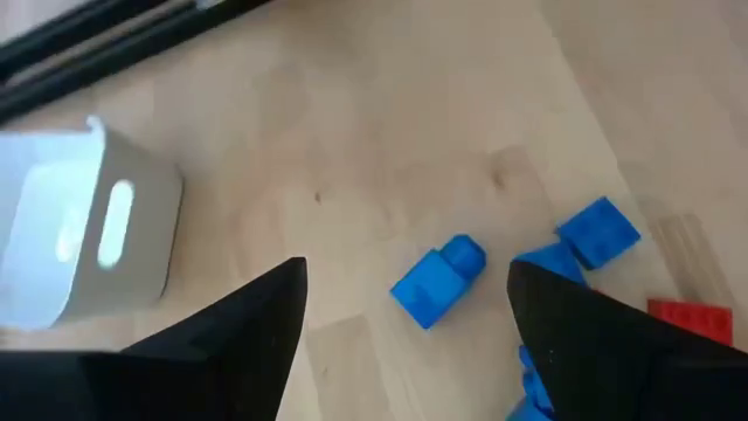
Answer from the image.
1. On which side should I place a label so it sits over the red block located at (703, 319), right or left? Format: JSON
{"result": "right"}
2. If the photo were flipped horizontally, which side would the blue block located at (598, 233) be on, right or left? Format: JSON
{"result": "left"}
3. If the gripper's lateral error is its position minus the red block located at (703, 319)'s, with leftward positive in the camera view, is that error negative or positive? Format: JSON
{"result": "positive"}
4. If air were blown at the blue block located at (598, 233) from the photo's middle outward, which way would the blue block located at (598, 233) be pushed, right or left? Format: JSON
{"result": "right"}
